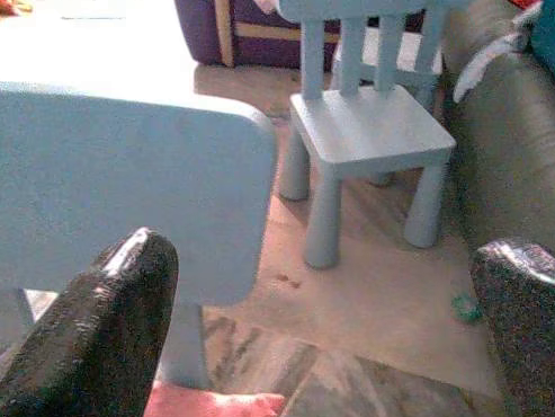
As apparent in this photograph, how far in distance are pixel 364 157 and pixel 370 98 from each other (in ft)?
0.800

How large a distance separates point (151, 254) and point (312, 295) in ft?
3.117

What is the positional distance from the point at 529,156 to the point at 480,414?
47.3 centimetres

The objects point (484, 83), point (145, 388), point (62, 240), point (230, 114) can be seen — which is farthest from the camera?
point (484, 83)

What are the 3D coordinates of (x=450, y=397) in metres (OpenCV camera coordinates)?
(0.326, 0.354, 0.845)

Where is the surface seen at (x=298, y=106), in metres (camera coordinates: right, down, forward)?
(0.050, -0.235, 1.062)

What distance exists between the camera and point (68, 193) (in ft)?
1.247

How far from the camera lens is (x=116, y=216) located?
0.386m

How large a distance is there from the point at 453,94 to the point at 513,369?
3.648ft

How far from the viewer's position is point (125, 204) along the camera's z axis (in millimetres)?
380

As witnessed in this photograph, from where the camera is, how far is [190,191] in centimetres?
36.7

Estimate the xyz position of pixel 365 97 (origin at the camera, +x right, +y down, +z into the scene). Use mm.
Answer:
(210, -265, 1094)

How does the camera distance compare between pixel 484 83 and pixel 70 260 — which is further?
pixel 484 83

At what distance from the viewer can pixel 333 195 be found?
3.143 feet

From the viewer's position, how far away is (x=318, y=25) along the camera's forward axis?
0.993m

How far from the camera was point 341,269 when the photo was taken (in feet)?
3.507

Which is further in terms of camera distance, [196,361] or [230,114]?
[196,361]

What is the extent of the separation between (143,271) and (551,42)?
3.106ft

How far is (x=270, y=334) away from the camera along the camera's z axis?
0.949m

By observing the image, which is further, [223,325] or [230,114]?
[223,325]

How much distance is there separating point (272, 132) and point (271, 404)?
26.4cm

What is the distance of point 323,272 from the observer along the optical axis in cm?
106.4

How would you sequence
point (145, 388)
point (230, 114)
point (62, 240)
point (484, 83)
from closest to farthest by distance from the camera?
point (145, 388)
point (230, 114)
point (62, 240)
point (484, 83)
